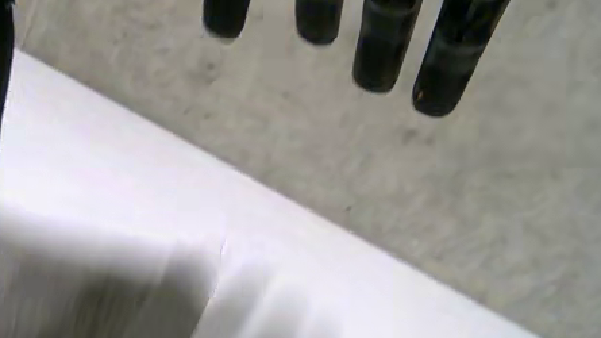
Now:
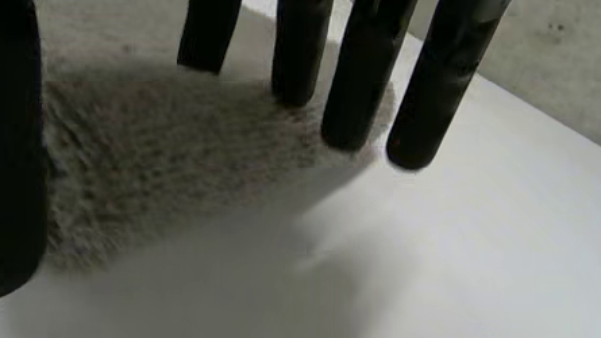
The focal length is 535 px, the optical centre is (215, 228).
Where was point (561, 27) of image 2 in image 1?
[210, 65]
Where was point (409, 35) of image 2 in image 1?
[69, 79]
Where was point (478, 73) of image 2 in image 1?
[144, 117]
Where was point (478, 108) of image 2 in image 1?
[110, 151]
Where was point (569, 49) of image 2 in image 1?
[221, 87]
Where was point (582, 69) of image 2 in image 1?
[237, 107]
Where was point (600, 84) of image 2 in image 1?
[254, 122]
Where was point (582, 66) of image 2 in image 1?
[236, 105]
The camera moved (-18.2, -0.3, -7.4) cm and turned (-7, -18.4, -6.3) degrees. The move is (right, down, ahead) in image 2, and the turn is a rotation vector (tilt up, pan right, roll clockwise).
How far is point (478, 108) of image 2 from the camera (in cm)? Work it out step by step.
In image 1: (110, 151)
Lens distortion: small
With the camera's turn undone = (110, 151) rotated by (7, 18.4, 6.3) degrees = (296, 81)
Disparity in x = 296 - 478 = -182 px
Pixels from centre = 296 - 215 = 81 px
Depth = (focal length * move right - pixels from centre * move ahead) / disparity = (535 * (-18.2) - 81 * (-7.4)) / (-182) = (-9737 - (-599.4)) / (-182) = -9137.6 / (-182) = 50.2 cm
